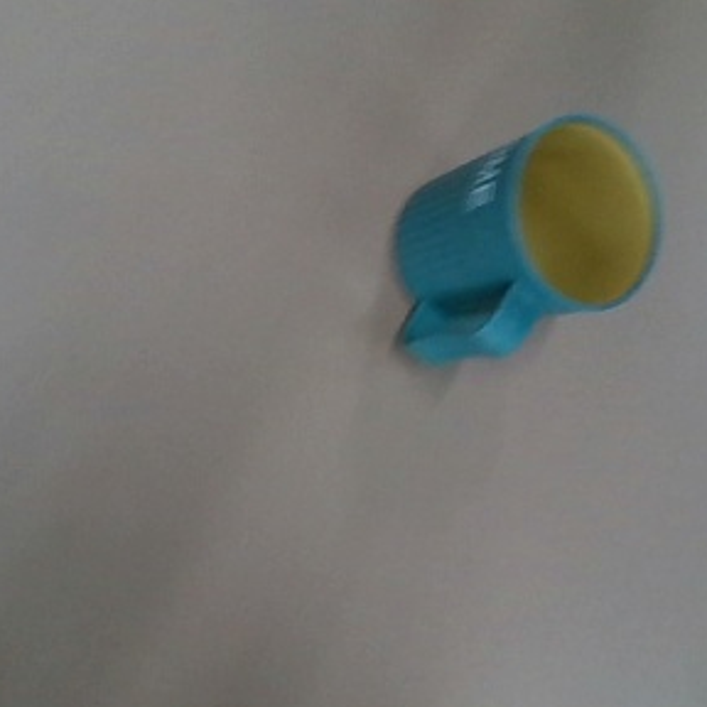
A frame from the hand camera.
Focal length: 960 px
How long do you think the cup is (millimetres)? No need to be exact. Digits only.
118

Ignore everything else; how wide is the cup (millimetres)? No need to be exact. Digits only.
73

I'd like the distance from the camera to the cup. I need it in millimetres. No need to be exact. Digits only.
396

